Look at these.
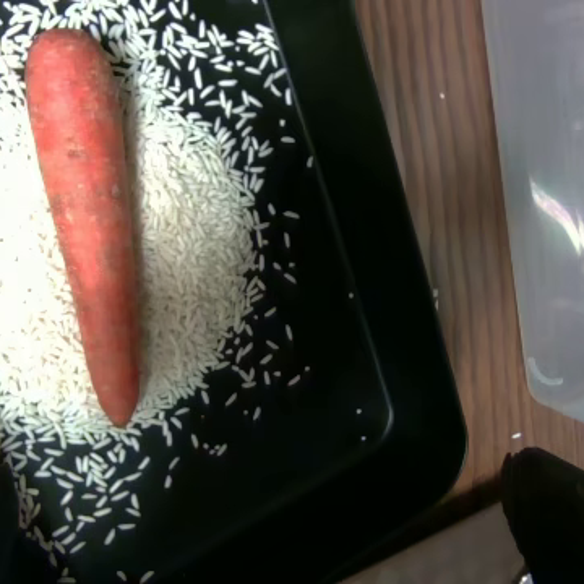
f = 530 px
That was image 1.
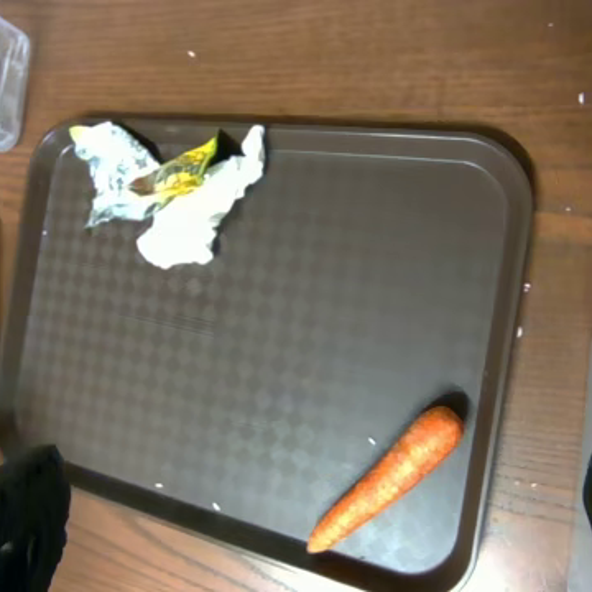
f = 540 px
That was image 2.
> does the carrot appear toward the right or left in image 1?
Left
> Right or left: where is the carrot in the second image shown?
Right
